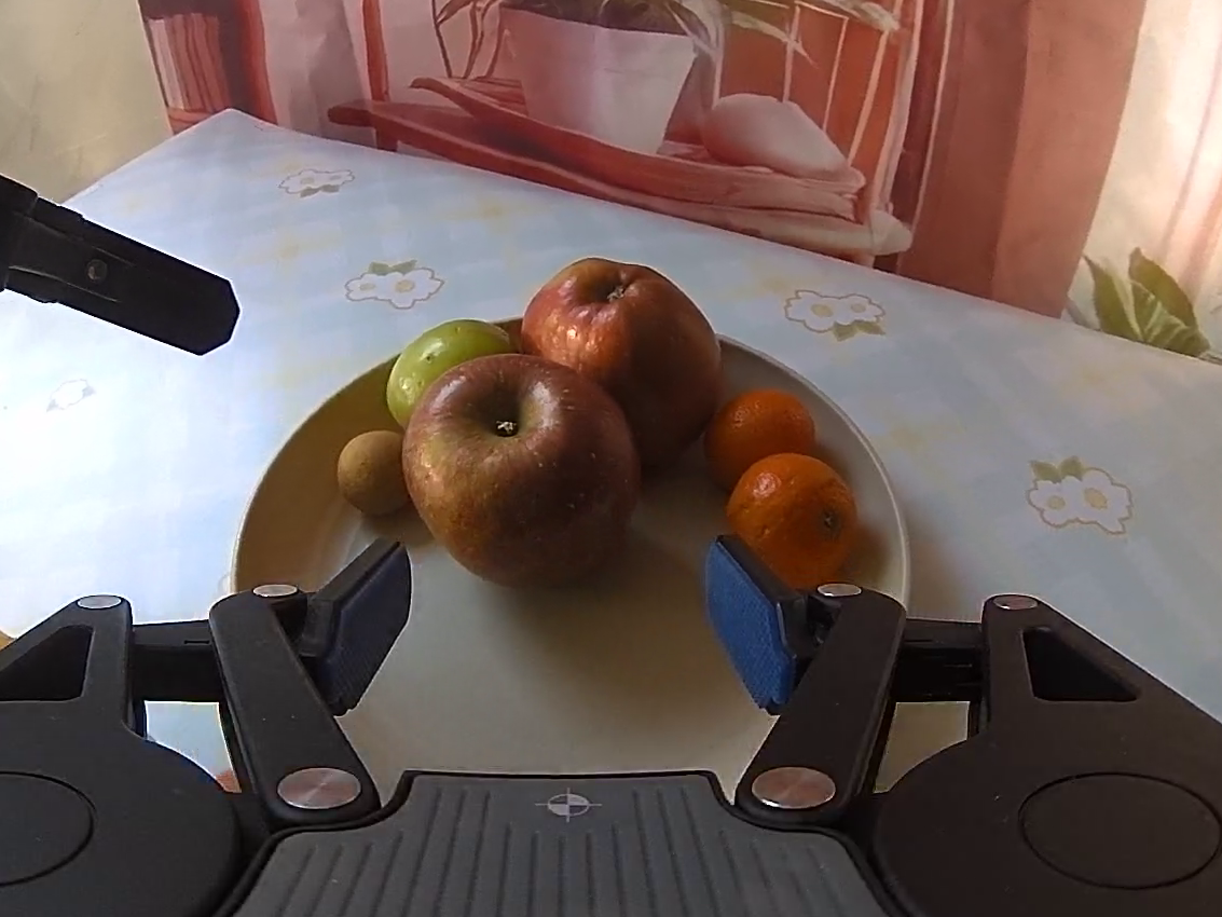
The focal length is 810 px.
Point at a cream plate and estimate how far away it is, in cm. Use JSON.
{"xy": [596, 673], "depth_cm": 21.4}
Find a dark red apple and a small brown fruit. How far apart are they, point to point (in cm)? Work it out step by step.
Dark red apple: at (521, 468), depth ≈ 20.1 cm
Small brown fruit: at (374, 468), depth ≈ 25.2 cm
Offset across the image ≈ 5.0 cm
Depth offset = 25.2 − 20.1 = 5.1 cm
Total distance = √(offset across the image² + depth offset²) = √(5.0² + 5.1²) = 7.1 cm
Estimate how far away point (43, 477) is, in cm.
28.5
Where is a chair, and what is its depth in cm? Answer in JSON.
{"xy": [595, 167], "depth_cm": 54.9}
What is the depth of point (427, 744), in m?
0.20
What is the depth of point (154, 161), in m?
0.52
